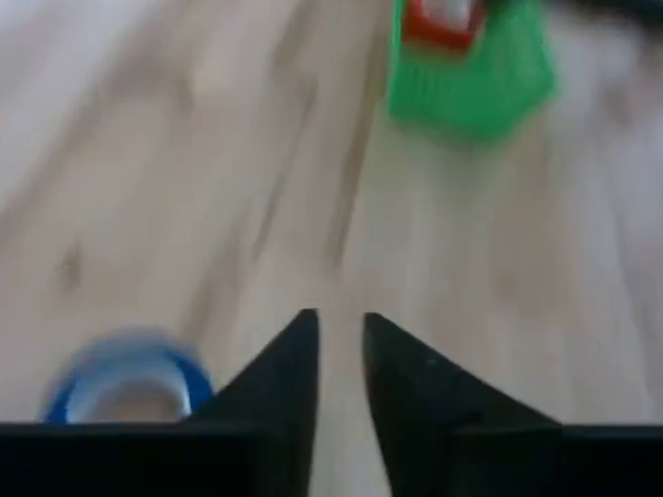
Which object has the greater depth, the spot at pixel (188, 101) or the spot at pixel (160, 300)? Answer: The spot at pixel (188, 101).
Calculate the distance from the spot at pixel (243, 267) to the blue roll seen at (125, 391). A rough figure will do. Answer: It's about 4 in.
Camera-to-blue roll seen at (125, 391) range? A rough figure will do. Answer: Looks like 8 in.
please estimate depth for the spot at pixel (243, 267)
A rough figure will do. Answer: Estimated at 11 in.
